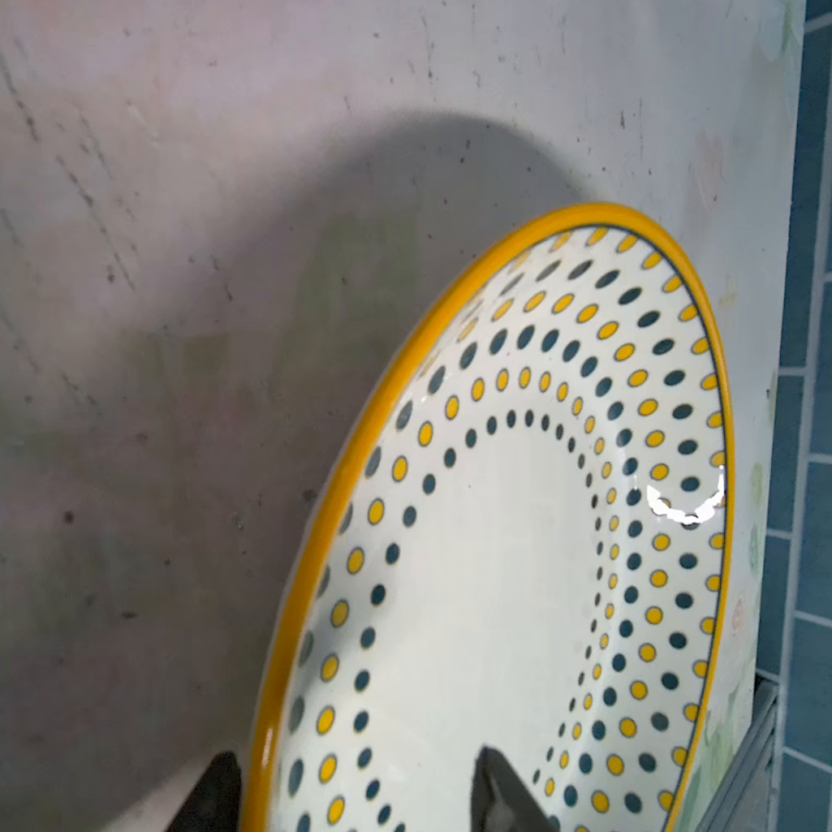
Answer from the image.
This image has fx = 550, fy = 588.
### Can you see if the patterned plate at column 501, row 609 is left of the fingertips?
No

### In the direction the gripper is pointing, how far off is the patterned plate at column 501, row 609?
2.6 inches

